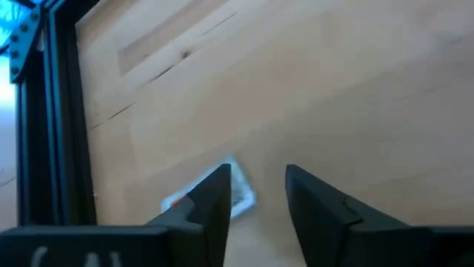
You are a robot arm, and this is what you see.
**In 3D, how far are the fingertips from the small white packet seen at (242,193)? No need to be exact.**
3 cm

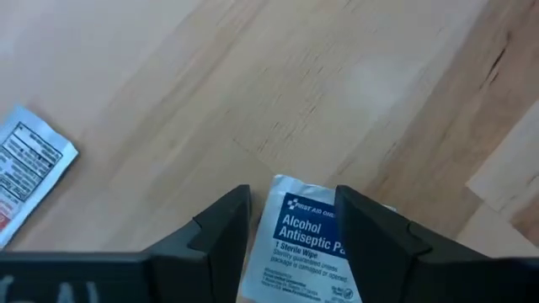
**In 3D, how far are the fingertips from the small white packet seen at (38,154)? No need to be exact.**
10 cm

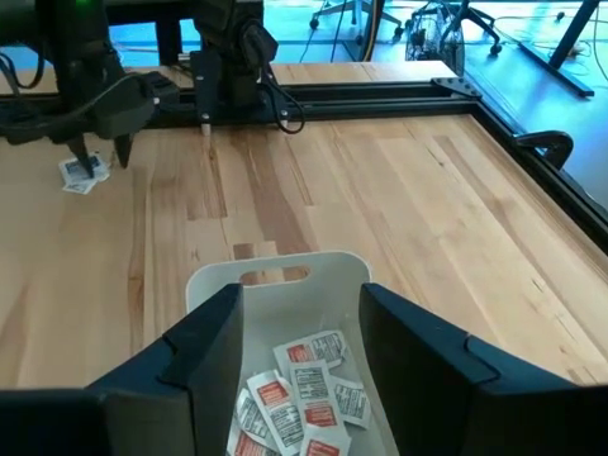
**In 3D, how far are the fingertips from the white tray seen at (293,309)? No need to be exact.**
25 cm

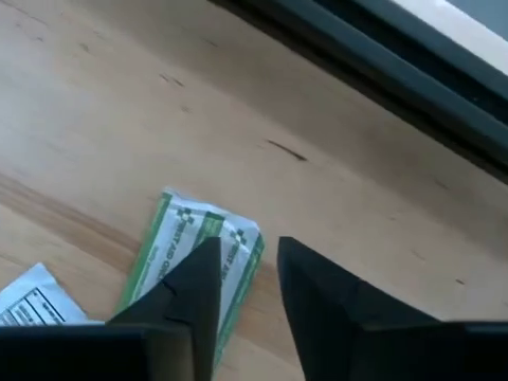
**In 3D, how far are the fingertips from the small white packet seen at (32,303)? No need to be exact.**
8 cm

